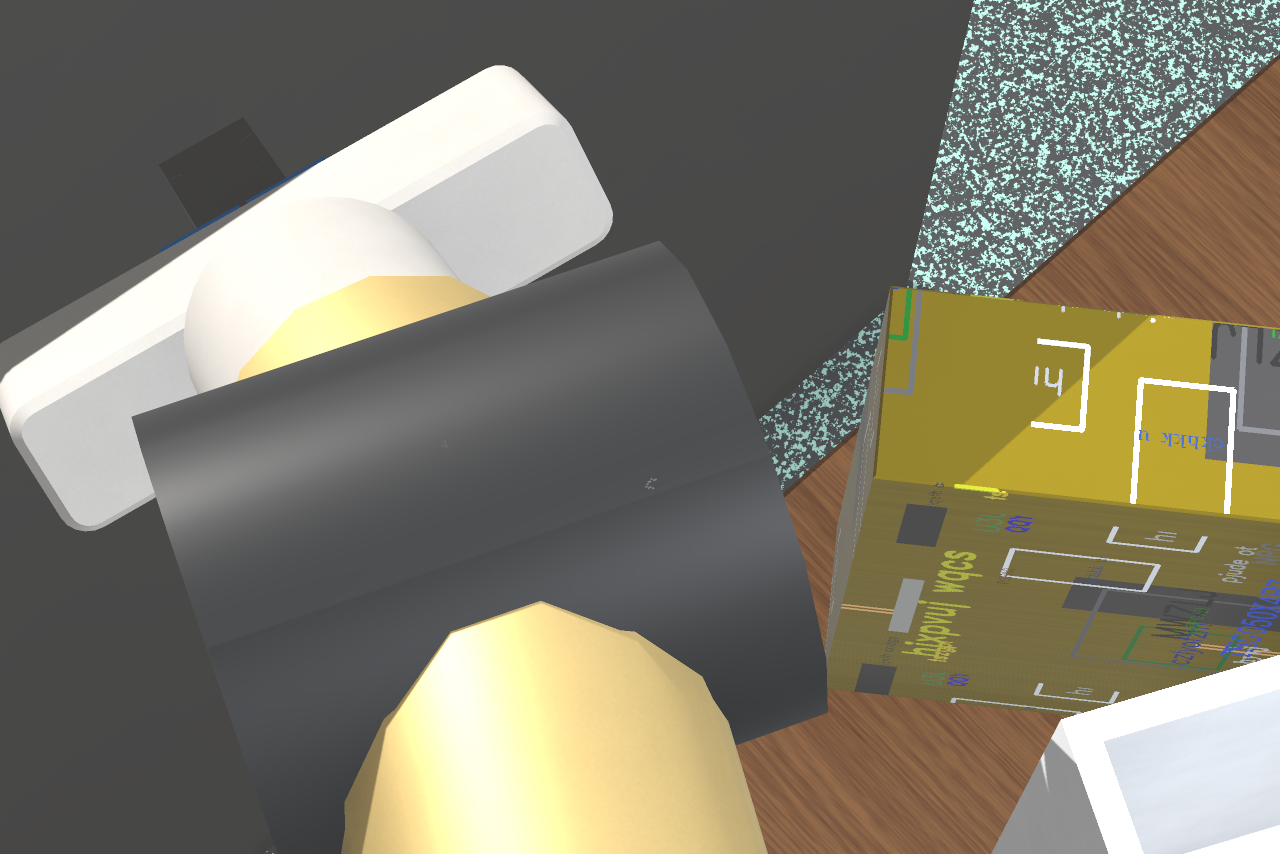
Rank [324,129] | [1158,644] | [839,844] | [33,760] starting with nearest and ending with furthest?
[1158,644]
[839,844]
[324,129]
[33,760]

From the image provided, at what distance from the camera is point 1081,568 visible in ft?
3.124

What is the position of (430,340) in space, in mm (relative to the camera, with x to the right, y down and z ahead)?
(-41, -17, 645)

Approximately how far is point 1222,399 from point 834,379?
1115 millimetres

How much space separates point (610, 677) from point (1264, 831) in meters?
0.526

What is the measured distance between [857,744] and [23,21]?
36.5 centimetres

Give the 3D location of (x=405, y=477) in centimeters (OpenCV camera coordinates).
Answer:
(-4.4, 1.0, 61.8)

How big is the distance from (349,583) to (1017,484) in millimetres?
328

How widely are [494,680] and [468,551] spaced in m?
0.025

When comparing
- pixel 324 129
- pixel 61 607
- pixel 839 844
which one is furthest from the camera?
pixel 61 607

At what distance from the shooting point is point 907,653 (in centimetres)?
105.3

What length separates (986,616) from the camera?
1.006 meters

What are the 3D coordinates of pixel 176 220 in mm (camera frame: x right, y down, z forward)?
(-164, -73, 1154)

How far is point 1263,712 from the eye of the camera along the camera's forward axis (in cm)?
90.1

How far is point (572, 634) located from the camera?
0.614 m

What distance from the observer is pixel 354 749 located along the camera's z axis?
24.23 inches

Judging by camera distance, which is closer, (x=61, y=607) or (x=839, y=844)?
(x=839, y=844)

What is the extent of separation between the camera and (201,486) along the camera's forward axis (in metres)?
0.621

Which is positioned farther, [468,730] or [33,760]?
[33,760]

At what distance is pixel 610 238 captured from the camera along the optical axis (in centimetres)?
152.9

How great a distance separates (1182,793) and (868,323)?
1070 mm

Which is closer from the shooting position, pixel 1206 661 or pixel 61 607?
pixel 1206 661

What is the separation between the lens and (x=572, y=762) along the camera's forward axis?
59.8 cm
